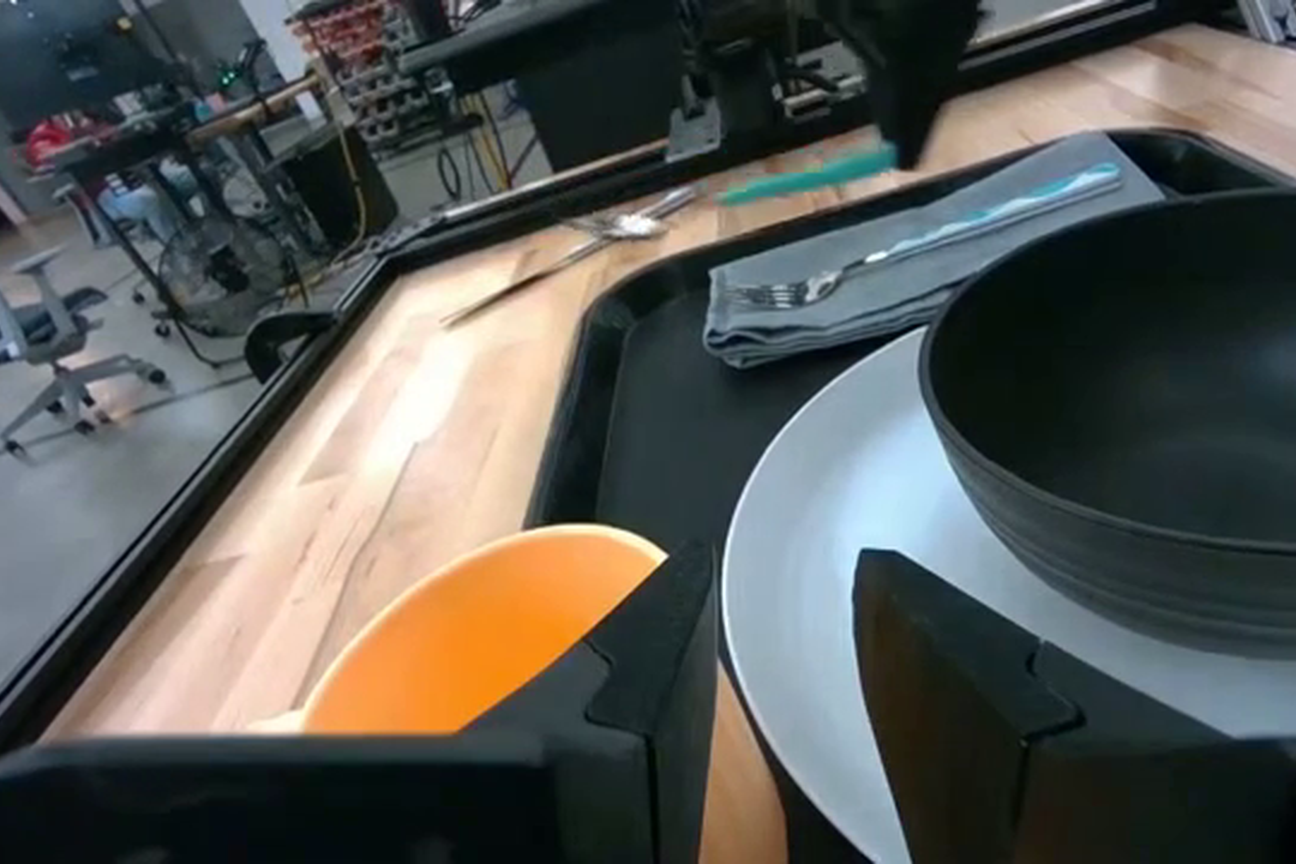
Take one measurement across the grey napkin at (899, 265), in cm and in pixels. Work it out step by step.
True size ~ 24.6 cm
Edges: (705, 338), (1144, 175)
Size in the image = sqrt((1144 - 705)**2 + (338 - 175)**2) = 468 px
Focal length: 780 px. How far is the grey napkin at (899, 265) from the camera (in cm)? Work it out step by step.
Distance from the camera = focal length * true size / size in the image = 780 * 24.6 / 468 = 41.0 cm
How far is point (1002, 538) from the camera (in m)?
0.199
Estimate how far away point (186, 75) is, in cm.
330.6
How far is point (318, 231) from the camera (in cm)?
358.2
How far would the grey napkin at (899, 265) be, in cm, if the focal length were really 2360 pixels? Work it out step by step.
Distance from the camera = focal length * true size / size in the image = 2360 * 24.6 / 468 = 124.1 cm
